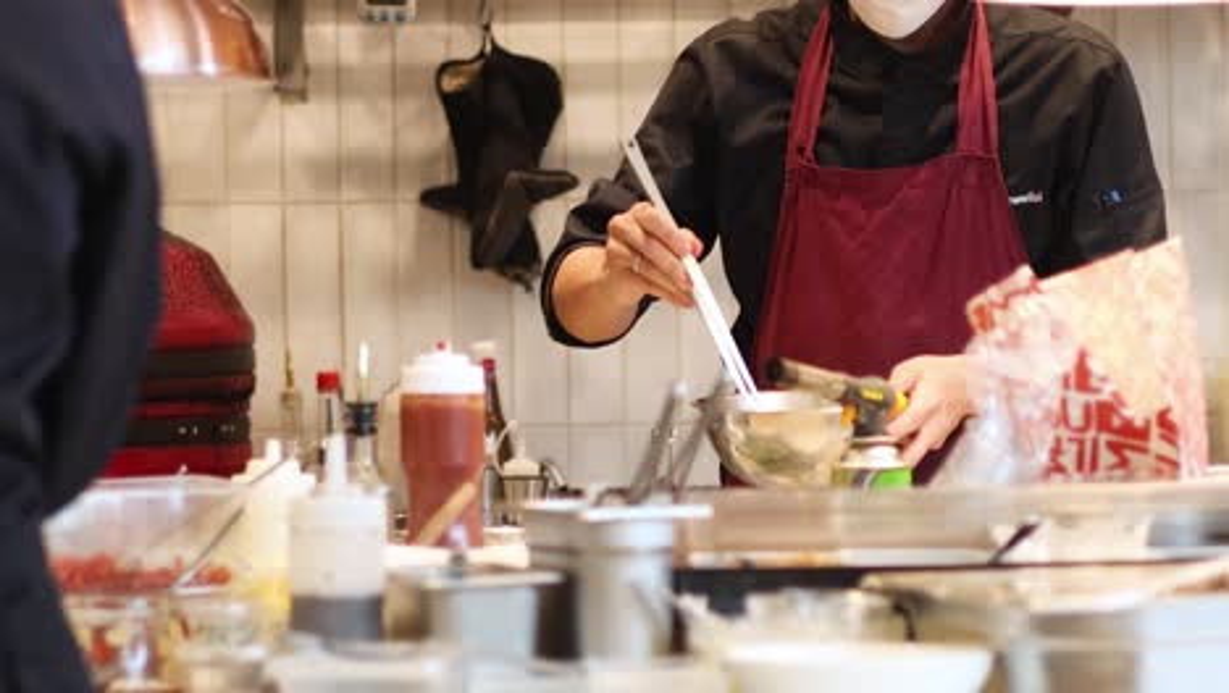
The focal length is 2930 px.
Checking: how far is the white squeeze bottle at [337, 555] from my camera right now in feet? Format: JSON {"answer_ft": 8.6}
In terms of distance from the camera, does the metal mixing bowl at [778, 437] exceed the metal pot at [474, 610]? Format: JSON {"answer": true}
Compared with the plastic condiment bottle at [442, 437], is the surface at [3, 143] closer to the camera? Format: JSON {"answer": true}
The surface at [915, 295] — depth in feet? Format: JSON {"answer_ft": 13.0}
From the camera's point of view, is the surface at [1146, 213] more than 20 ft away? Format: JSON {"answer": false}
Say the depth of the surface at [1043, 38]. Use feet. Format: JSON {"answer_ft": 13.4}
